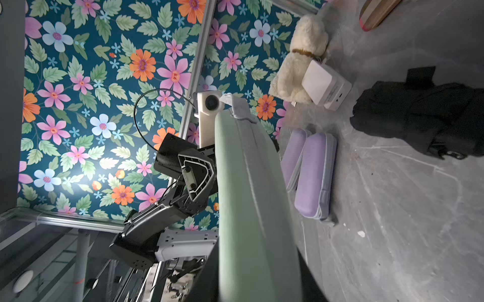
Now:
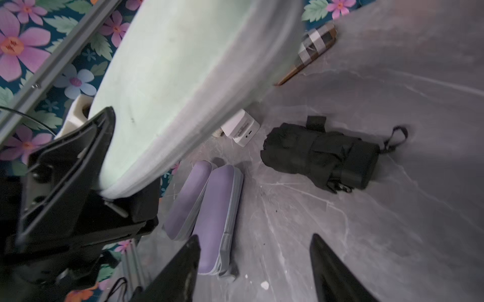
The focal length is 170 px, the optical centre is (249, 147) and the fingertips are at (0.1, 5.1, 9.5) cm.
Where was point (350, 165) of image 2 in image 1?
[460, 129]
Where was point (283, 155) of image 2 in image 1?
[375, 121]
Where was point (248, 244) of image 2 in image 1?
[345, 200]
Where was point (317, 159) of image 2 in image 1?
[416, 124]
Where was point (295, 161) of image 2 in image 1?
[388, 126]
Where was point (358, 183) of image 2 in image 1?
[469, 149]
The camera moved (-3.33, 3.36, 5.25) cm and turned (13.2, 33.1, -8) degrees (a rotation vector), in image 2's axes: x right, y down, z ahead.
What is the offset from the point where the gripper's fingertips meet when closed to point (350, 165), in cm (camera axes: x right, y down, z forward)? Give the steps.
Match in image 1: (460, 129)
Lens distortion: small
Corrected for the turn = (460, 129) rotated by (-13.2, -33.1, 8) degrees = (304, 183)
Parallax in x = 304 - 350 = -46 px
Pixels from centre = 304 - 249 = 55 px
Depth = (focal length * move right - pixels from centre * move ahead) / parallax = (170 * (-3.33) - 55 * 5.25) / (-46) = (-566.1 - 288.75) / (-46) = -854.85 / (-46) = 18.6 cm
Right of the camera = (x - centre x) * depth / focal length = (350 - 249) * 18.6 / 170 = 11.1 cm
Down from the camera = (y - centre y) * depth / focal length = (165 - 147) * 18.6 / 170 = 2.0 cm
From the fingertips = (right, down, depth) - fingertips = (11.1, 2.0, 18.6) - (0.1, 5.1, 9.5) = (11.0, -3.1, 9.1) cm
Is that point where the fingertips would close? no
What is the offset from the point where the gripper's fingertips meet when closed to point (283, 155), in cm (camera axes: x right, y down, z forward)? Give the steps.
Match in image 1: (375, 121)
Lens distortion: small
Corrected for the turn = (375, 121) rotated by (-13.2, -33.1, 8) degrees = (259, 171)
Parallax in x = 259 - 283 = -24 px
Pixels from centre = 259 - 249 = 10 px
Depth = (focal length * move right - pixels from centre * move ahead) / parallax = (170 * (-3.33) - 10 * 5.25) / (-24) = (-566.1 - 52.5) / (-24) = -618.6 / (-24) = 25.8 cm
Right of the camera = (x - centre x) * depth / focal length = (283 - 249) * 25.8 / 170 = 5.2 cm
Down from the camera = (y - centre y) * depth / focal length = (155 - 147) * 25.8 / 170 = 1.2 cm
From the fingertips = (right, down, depth) - fingertips = (5.2, 1.2, 25.8) - (0.1, 5.1, 9.5) = (5.1, -3.9, 16.3) cm
Is that point where the fingertips would close? no
